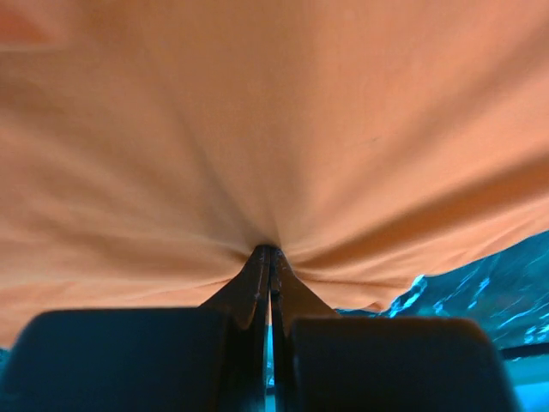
what is distance of pixel [101, 151] to the camera
Roughly is fine. approximately 104 millimetres
Find how much deeper pixel [109, 215] is than pixel [332, 50] in this image. Roughly is fine. approximately 40 millimetres
Say which is more distant from the camera: pixel [517, 221] or pixel [51, 162]. pixel [517, 221]
How far back from the lens is pixel [144, 128]? Roughly is fine. approximately 99 millimetres
What distance separates pixel [165, 233] from the camera? Roughly is fine. approximately 136 millimetres
Next, the distance between pixel [517, 221] and pixel [109, 215]. Roughly is fine. approximately 169 millimetres
Please compute the straight-line distance between pixel [51, 162] and pixel [144, 128]. Roughly is fine. approximately 35 millimetres
